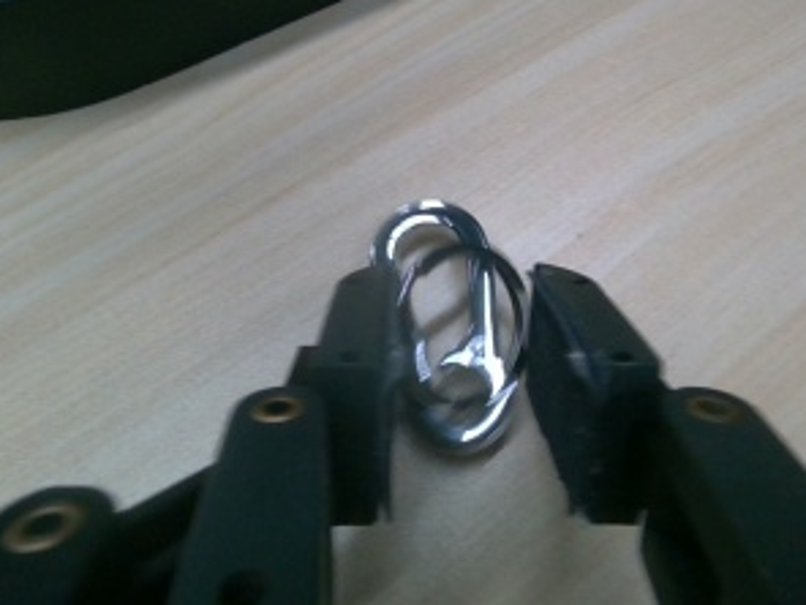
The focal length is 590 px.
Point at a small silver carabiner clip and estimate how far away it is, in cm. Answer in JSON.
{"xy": [464, 421], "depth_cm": 10.5}
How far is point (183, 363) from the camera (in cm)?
11.4
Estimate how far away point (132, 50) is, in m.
0.132
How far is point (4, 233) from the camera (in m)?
0.125
